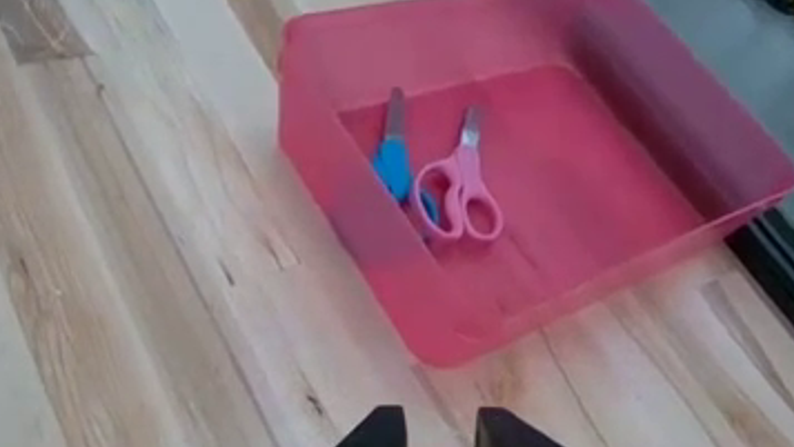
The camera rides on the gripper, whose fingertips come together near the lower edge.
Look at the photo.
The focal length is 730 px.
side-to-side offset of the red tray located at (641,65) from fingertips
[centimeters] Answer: 16.5 cm to the right
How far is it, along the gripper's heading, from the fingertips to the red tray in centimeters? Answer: 40.6 cm
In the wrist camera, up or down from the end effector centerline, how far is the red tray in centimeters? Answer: 4.2 cm up
